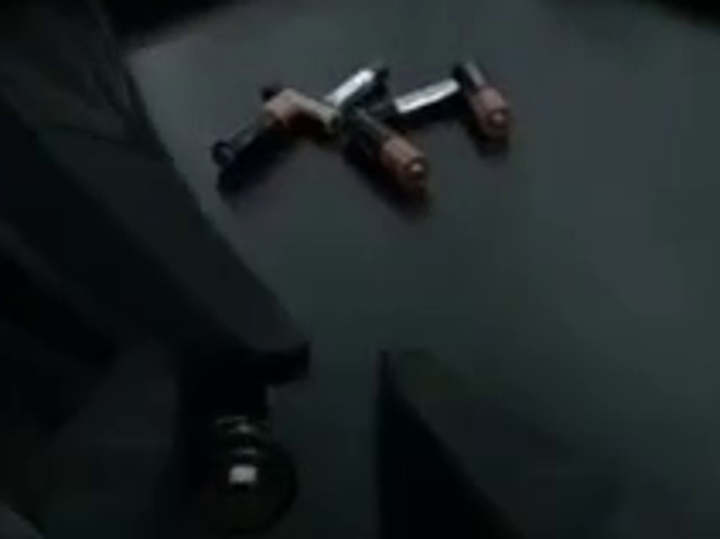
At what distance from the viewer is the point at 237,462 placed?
10.4 cm

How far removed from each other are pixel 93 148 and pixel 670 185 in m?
0.349

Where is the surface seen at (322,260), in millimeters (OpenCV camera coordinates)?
(-15, -3, 397)

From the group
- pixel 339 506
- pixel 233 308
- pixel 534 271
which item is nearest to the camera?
pixel 233 308

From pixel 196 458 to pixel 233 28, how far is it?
19.04 inches

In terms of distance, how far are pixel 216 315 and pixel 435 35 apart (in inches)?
17.98

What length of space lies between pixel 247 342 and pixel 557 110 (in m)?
0.393

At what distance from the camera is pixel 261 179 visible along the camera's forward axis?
1.451 ft

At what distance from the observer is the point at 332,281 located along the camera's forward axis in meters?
0.386

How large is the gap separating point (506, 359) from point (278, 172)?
0.447ft

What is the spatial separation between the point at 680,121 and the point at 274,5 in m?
0.221

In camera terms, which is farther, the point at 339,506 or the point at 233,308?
the point at 339,506

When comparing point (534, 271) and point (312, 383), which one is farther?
point (534, 271)

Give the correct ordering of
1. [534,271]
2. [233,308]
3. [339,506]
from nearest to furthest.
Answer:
[233,308], [339,506], [534,271]

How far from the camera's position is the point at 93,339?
11.7 cm

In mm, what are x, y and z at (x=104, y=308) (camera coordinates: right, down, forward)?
(-26, 4, 111)

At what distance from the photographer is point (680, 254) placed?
1.314 ft

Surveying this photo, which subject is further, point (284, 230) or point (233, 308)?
point (284, 230)

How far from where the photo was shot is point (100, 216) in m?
0.110

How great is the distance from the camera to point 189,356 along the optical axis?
11.0 cm

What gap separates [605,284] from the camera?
38.6 centimetres

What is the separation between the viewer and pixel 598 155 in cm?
45.6

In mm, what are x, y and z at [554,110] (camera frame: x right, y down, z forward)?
(80, -68, 485)
